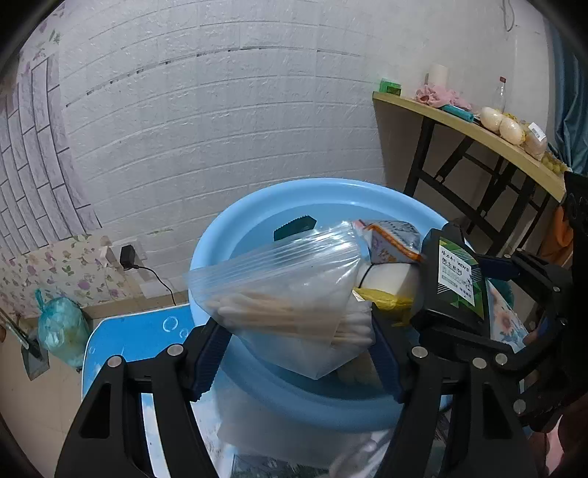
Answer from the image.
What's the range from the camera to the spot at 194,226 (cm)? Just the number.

65.6

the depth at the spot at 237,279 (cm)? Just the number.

9.3

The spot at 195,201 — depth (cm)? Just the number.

60.4

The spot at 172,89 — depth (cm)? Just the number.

37.9

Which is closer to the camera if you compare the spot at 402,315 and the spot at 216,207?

spot at 402,315

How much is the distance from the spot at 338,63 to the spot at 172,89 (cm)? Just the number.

43.3

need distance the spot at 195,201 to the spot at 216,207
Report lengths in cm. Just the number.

6.8

